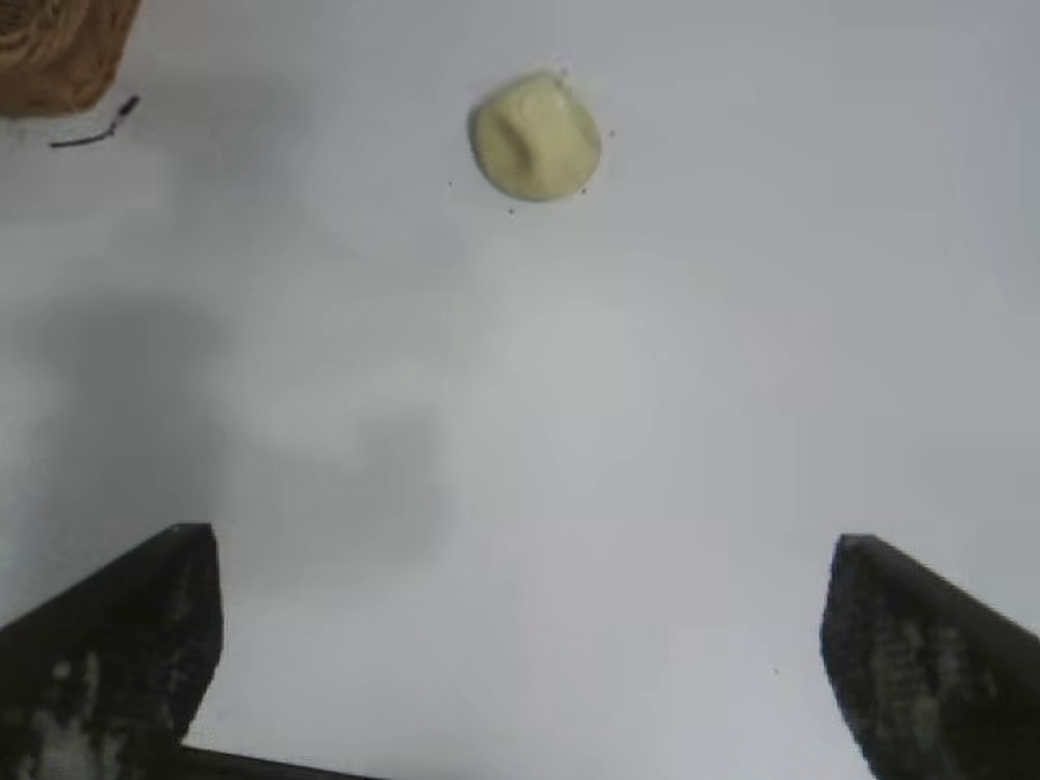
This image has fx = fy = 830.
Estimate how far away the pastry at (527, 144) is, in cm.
40.2
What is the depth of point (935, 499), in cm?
36.2
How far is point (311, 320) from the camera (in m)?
0.386
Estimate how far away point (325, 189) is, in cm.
40.2
